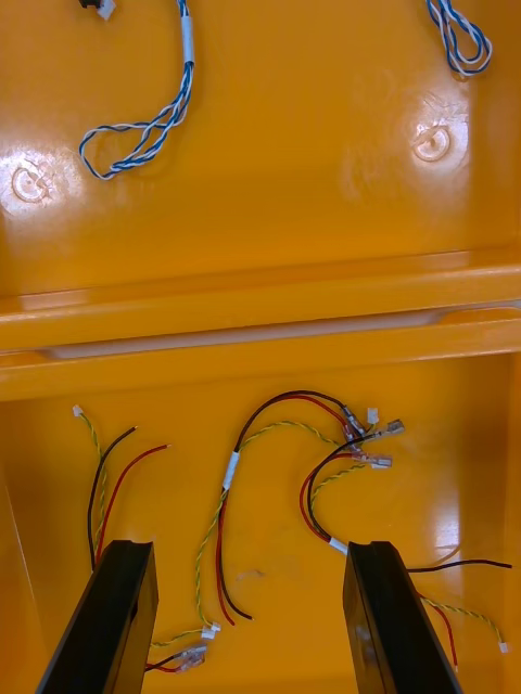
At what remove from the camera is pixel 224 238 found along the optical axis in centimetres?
22.5

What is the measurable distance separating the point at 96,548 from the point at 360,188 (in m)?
0.259

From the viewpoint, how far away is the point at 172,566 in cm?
26.5

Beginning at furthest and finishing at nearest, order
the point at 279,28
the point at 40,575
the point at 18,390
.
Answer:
the point at 40,575 → the point at 279,28 → the point at 18,390

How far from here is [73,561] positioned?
0.867 feet

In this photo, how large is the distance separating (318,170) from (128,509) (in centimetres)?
22.0

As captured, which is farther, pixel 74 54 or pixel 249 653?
pixel 249 653

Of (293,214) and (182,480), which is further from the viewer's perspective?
(182,480)

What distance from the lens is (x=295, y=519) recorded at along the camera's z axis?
25.8cm

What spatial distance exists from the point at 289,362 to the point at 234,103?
0.134 meters

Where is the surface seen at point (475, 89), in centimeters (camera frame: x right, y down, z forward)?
(11.1, -12.7, 20.9)

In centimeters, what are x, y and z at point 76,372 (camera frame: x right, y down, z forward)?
(-7.2, 1.1, 17.5)

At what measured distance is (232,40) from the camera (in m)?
0.205

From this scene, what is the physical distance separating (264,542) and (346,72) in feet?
0.864

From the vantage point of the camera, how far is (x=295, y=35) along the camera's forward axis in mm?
204

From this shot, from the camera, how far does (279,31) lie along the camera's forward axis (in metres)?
0.204

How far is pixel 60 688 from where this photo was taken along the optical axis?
66mm

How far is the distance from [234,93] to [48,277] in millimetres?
135

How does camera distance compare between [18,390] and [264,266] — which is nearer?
[18,390]

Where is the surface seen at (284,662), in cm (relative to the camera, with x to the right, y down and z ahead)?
(2.2, 20.9, 28.0)

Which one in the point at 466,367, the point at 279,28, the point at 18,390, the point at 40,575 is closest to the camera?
the point at 18,390

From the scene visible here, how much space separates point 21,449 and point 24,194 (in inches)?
5.64

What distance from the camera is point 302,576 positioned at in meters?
0.267
